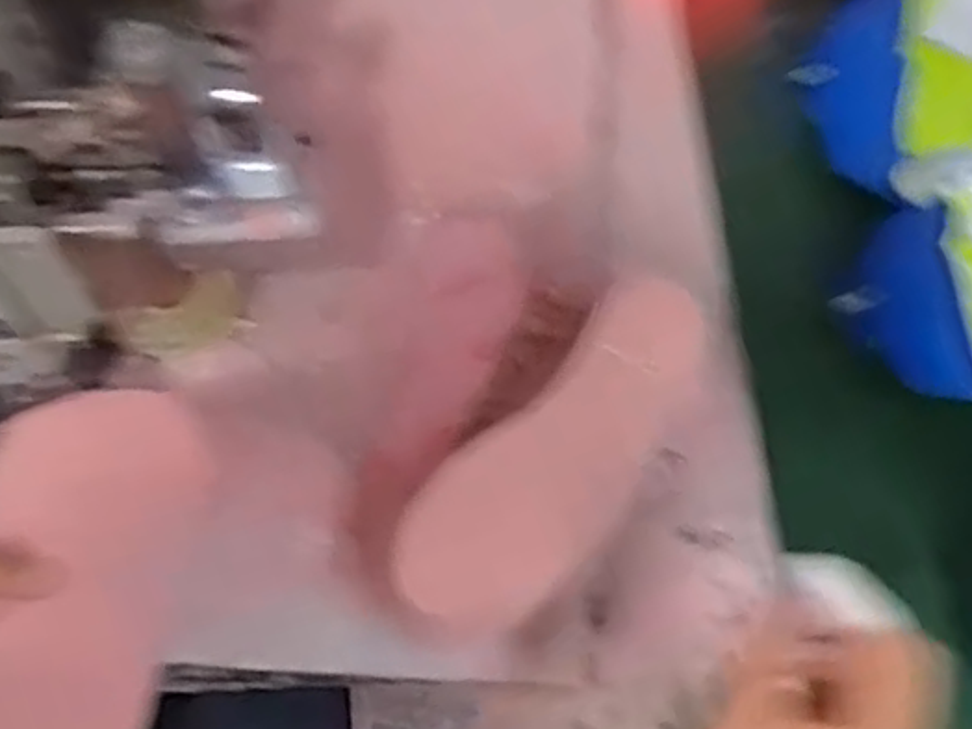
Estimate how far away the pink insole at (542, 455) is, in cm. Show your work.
Opposite edges: (699, 307), (407, 610)
True size ≈ 21.3 cm
Size in pixels = √((699 − 407)² + (610 − 307)²) = 421 px
Focal length ≈ 1120 px
Distance from the camera = focal length × true size ÷ size in pixels = 1120 × 21.3 ÷ 421 = 56.7 cm
